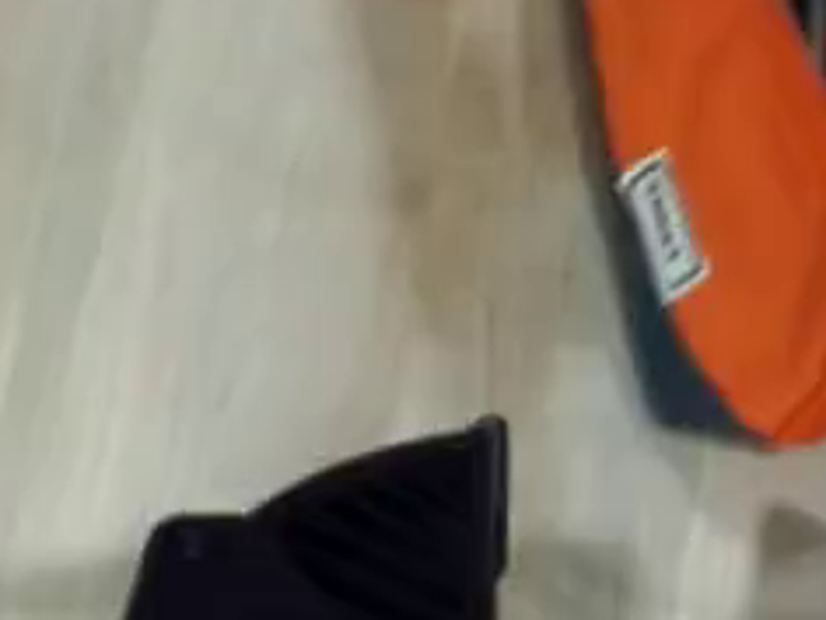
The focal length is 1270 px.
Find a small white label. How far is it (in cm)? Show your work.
Location: (649, 187)
Opposite edges: (639, 162), (686, 294)
Size in pixels = sqrt((686 - 639)^2 + (294 - 162)^2) = 140 px
Real size ≈ 3.8 cm
Distance from the camera = focal length * real size / size in pixels = 1270 * 3.8 / 140 = 34.5 cm
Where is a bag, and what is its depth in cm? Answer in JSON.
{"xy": [768, 134], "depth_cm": 30.1}
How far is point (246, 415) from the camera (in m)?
0.364
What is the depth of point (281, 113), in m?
0.382
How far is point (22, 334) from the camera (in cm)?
36.2
